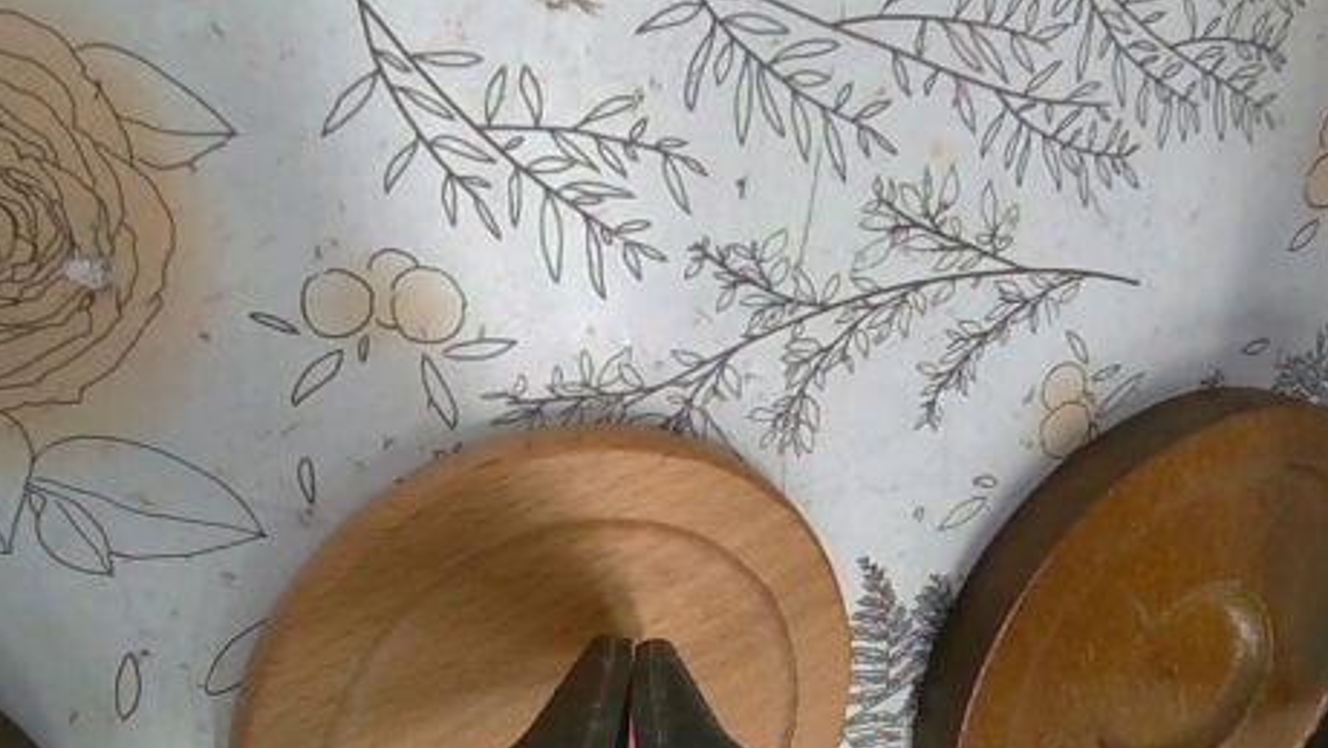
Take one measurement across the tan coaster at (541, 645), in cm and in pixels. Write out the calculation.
Actual size ≈ 8.1 cm
Edge pixels: (247, 671), (839, 593)
Size in the image = √((839 - 247)² + (671 - 593)²) = 597 px
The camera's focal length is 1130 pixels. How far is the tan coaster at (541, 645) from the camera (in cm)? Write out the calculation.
Depth = focal length · actual size / size in the image = 1130 · 8.1 / 597 = 15.3 cm
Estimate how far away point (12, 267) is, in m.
0.115
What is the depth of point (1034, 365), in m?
0.173
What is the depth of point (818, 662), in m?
0.167
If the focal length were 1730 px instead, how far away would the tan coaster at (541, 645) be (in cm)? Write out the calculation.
Depth = focal length · actual size / size in the image = 1730 · 8.1 / 597 = 23.5 cm
